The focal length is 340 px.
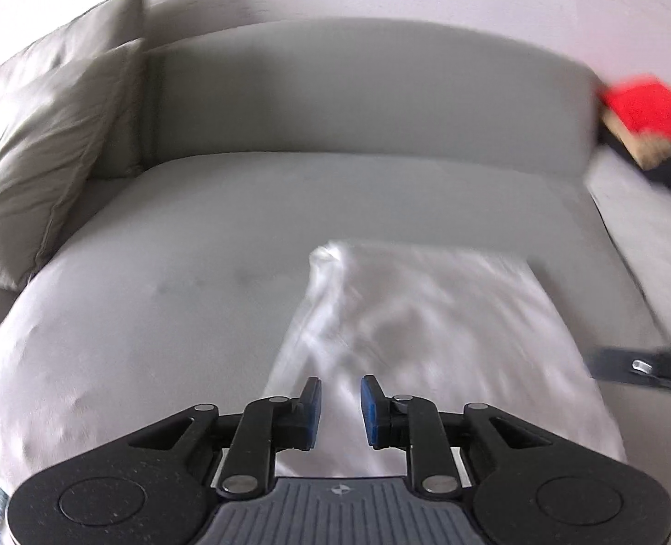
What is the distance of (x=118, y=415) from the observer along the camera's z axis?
19.6 centimetres

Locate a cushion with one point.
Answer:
[41, 162]

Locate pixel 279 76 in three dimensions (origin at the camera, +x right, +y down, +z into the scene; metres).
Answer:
(-0.103, -0.360, 0.548)

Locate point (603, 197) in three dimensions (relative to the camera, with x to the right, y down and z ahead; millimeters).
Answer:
(442, -137, 432)

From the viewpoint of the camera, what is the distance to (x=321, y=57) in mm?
525

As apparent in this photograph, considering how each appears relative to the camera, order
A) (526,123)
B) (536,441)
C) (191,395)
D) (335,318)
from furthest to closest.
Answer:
(526,123) → (335,318) → (191,395) → (536,441)

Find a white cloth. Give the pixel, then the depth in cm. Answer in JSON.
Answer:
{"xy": [437, 328], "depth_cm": 24.9}

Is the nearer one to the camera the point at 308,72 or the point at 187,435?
the point at 187,435

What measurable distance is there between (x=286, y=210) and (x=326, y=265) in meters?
0.121

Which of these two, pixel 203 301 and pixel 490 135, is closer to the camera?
pixel 203 301

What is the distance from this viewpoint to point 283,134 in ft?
1.899

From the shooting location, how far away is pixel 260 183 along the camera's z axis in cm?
46.1

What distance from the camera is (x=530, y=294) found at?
0.280 meters

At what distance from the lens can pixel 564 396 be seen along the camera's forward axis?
18.7cm

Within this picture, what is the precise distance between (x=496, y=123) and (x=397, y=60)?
201 millimetres

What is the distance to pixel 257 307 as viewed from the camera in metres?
0.275

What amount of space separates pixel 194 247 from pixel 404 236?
0.737 ft

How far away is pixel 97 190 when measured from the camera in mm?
502

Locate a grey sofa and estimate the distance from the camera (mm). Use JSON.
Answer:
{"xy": [293, 199], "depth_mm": 419}

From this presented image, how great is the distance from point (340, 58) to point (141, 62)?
0.384 m
